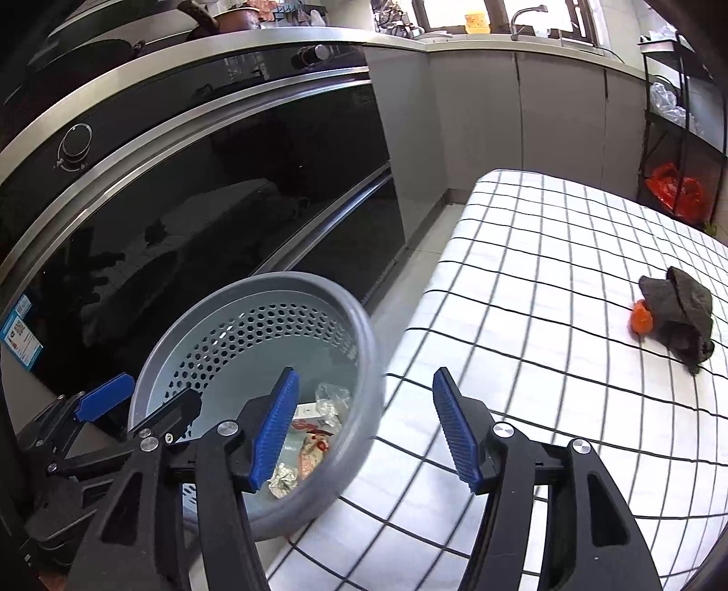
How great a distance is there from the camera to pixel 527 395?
0.17 metres

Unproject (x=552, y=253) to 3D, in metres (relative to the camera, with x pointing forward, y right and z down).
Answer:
(0.256, 0.206, -0.062)

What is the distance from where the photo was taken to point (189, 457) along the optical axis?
6.4cm

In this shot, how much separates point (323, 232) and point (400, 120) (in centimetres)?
47.6

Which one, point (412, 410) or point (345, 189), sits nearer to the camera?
point (412, 410)

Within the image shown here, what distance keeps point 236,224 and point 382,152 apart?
0.49 meters

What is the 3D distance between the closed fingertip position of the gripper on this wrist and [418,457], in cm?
7.0

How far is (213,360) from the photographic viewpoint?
320 millimetres

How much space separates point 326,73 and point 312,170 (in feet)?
0.77

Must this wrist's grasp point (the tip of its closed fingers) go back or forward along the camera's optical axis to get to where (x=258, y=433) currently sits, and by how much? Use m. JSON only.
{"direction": "back", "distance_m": 0.054}

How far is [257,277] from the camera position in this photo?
0.30 meters

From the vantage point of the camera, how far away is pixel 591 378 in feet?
0.51

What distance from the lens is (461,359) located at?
198 mm

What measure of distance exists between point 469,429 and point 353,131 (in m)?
0.67

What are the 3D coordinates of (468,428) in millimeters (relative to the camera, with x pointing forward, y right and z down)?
(77, 32, 37)

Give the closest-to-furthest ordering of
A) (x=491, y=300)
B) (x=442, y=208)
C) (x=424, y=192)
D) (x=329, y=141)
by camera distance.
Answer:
(x=491, y=300) → (x=329, y=141) → (x=424, y=192) → (x=442, y=208)

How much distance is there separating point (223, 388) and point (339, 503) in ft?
0.85

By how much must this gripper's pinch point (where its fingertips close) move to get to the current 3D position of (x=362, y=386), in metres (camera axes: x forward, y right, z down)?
(0.048, -0.003, 0.013)

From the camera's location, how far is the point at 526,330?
0.660 feet

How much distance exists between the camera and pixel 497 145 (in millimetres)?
911

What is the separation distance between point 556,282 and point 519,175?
276 mm

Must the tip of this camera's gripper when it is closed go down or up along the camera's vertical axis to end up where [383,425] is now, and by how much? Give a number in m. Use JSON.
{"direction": "down", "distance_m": 0.041}

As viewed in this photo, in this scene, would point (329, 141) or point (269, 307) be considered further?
point (329, 141)

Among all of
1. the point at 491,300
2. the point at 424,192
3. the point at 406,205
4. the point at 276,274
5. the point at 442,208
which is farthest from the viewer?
the point at 442,208

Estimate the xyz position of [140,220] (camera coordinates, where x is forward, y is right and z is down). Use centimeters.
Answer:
(26.1, -29.1, -11.6)

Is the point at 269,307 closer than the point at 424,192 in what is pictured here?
Yes

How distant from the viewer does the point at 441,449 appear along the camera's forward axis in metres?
0.16
